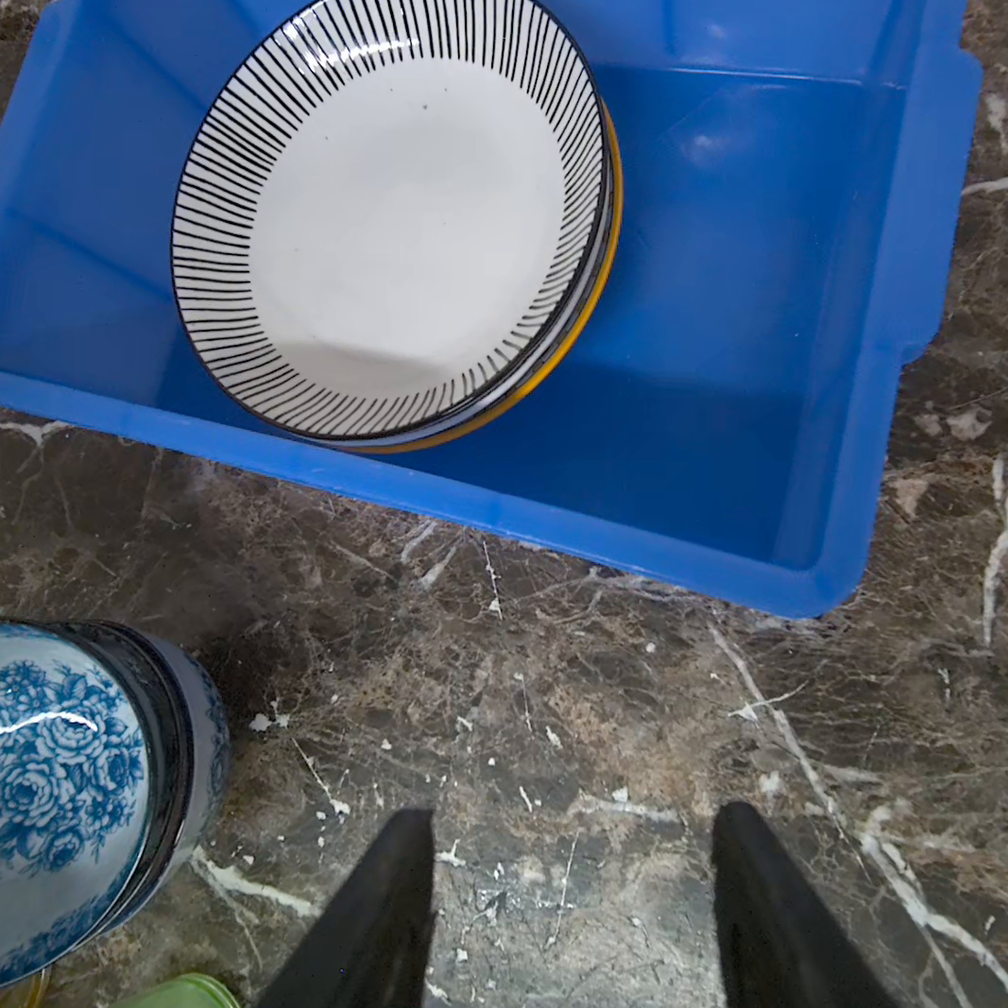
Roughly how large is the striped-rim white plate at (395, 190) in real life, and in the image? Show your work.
Physical span ≈ 20.0 cm
Opposite edges: (255, 411), (536, 4)
Apparent span = √((536 − 255)² + (411 − 4)²) = 495 px
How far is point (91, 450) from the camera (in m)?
0.36
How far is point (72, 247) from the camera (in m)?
0.29
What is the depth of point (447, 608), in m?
0.30
